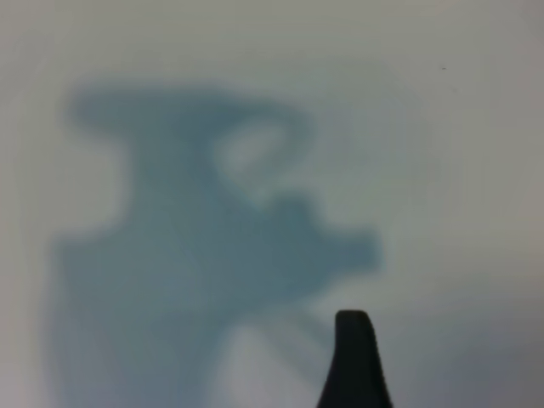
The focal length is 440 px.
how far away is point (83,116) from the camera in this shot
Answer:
approx. 30.7 centimeters
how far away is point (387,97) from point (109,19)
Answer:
approx. 20.5 centimeters
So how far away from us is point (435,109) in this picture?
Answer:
approx. 30.4 centimeters
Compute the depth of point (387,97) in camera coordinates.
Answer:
approx. 30.6 centimeters
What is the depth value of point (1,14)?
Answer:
approx. 31.8 centimeters
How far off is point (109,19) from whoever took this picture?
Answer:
approx. 31.7 centimeters
